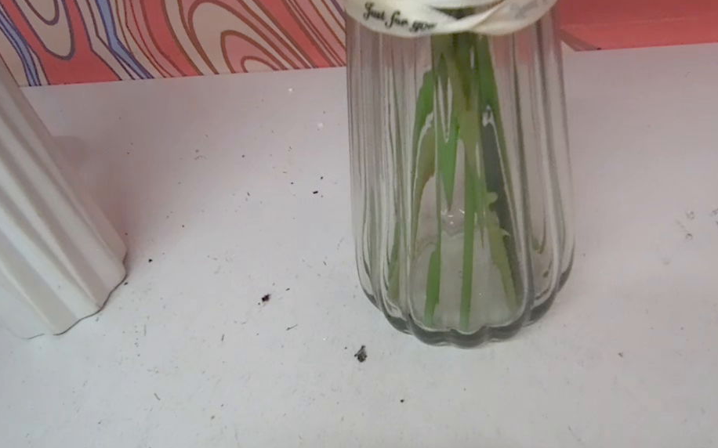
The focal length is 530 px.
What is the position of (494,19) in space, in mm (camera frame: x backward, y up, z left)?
(-163, 56, -40)

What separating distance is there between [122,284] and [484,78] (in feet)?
0.818

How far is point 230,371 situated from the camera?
0.260 metres

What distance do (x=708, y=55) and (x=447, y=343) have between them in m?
0.301

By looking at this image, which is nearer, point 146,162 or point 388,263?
point 388,263

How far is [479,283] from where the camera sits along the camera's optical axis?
0.222m

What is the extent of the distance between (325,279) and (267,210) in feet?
0.261

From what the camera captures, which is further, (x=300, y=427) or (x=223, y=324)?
(x=223, y=324)

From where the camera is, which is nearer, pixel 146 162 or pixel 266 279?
pixel 266 279

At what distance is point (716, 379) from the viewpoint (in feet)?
0.685

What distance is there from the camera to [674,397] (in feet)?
0.676

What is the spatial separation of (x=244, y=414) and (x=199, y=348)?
0.051 metres

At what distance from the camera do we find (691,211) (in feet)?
0.919

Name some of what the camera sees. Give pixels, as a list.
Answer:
- glass vase (460, 147)

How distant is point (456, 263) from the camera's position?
0.216 metres

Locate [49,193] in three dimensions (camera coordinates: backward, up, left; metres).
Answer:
(-0.280, 0.013, 0.159)

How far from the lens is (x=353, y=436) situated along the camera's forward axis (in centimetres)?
22.1

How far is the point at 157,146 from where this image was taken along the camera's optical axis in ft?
1.443
